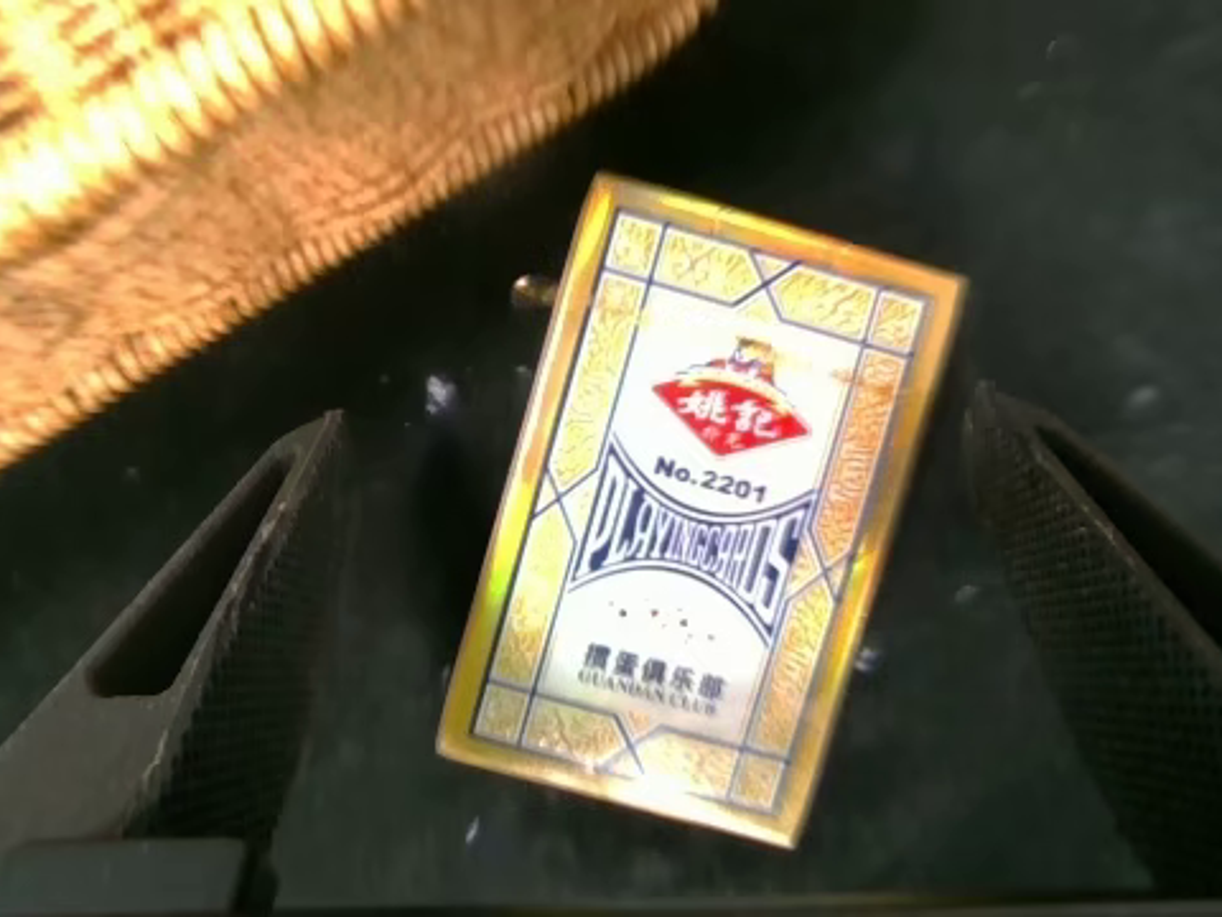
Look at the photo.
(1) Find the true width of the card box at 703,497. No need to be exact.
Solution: 6 centimetres or so.
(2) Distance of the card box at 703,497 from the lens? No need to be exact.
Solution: The depth is 13 centimetres.
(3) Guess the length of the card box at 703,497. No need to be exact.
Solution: Around 9 centimetres long.
